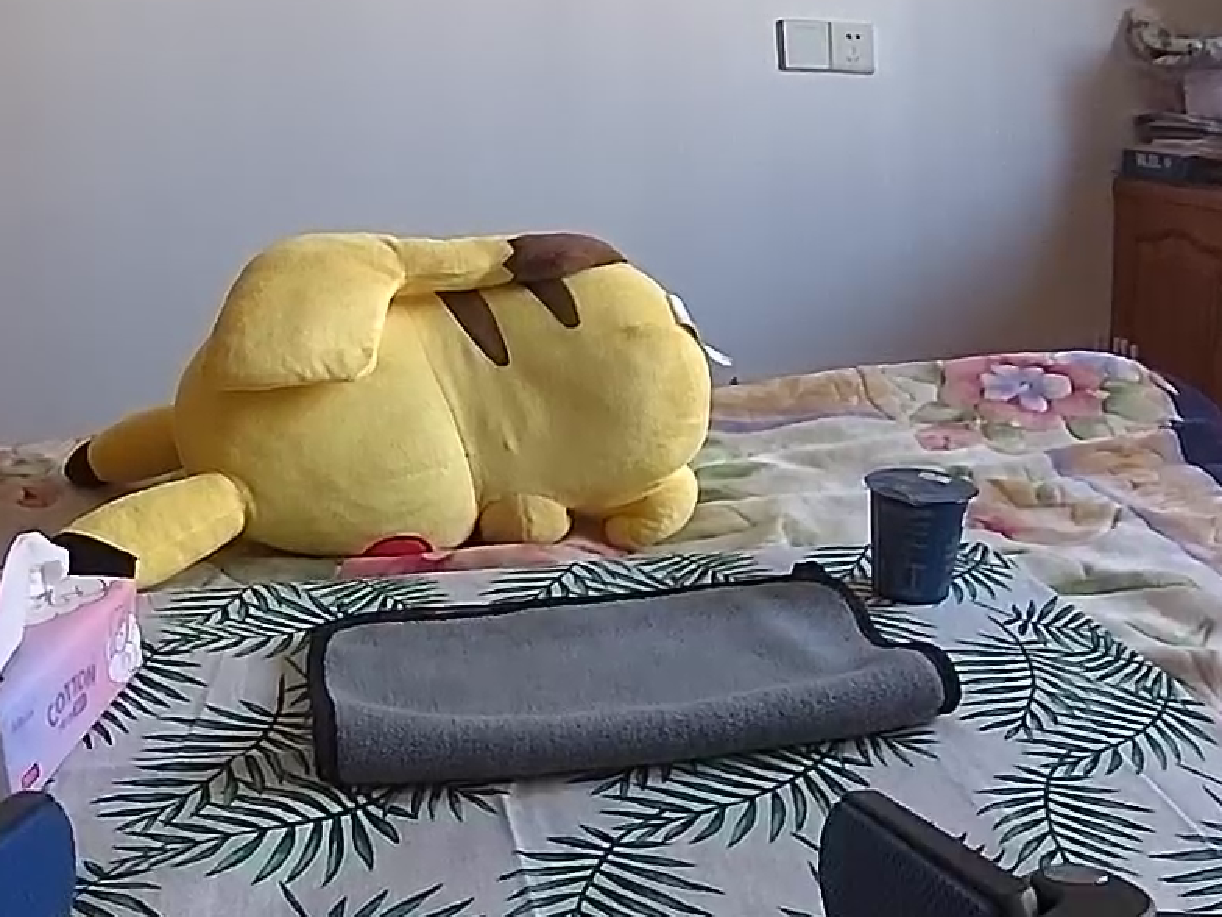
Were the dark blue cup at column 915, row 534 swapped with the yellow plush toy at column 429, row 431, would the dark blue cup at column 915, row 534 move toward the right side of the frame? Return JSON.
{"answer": "no"}
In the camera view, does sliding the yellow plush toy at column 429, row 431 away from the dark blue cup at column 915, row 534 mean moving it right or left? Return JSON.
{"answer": "left"}
